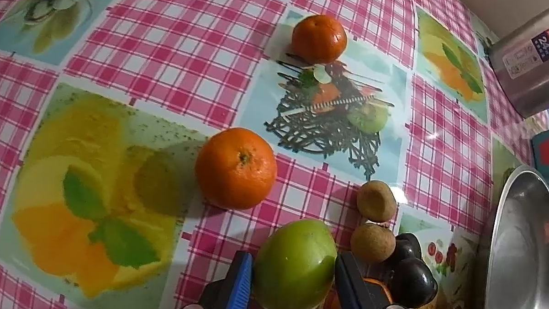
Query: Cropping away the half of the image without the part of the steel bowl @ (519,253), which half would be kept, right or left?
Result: Right.
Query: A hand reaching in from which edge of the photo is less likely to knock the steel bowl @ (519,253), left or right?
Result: Left.
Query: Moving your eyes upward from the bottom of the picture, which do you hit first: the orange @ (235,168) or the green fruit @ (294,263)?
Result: The green fruit.
